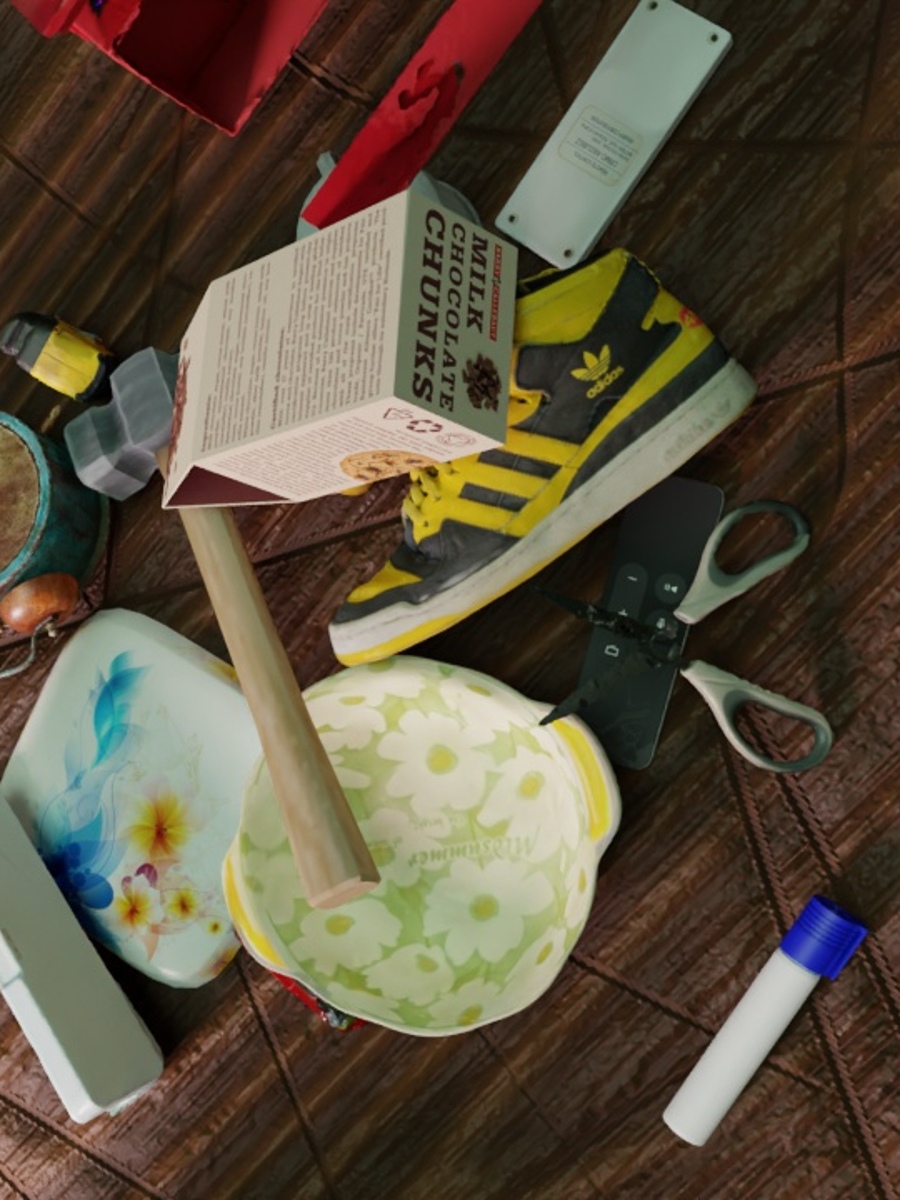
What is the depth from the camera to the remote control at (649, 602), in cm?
76.6
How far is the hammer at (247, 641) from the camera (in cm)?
79.9
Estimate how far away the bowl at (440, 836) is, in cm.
78.8
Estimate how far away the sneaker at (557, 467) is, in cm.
74.0
